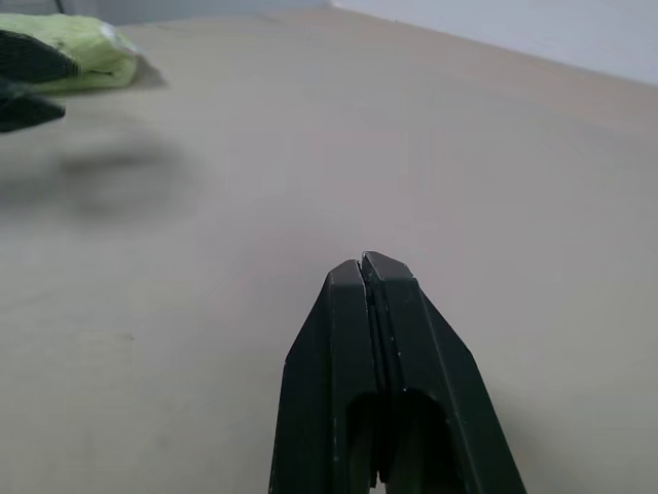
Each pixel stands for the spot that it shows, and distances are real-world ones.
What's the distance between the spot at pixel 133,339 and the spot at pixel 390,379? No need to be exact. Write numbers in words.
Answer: one hundred thirty-six millimetres
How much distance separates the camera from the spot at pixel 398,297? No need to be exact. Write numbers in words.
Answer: seventy-one millimetres
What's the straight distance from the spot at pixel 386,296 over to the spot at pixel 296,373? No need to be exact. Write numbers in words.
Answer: twenty millimetres
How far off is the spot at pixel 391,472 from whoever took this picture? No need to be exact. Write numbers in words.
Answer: sixty-five millimetres
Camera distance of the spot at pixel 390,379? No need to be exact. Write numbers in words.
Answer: sixty millimetres
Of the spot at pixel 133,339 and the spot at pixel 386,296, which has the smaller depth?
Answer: the spot at pixel 386,296
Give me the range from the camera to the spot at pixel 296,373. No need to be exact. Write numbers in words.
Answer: sixty-three millimetres
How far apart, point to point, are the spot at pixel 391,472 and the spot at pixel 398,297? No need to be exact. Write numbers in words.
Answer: twenty-eight millimetres
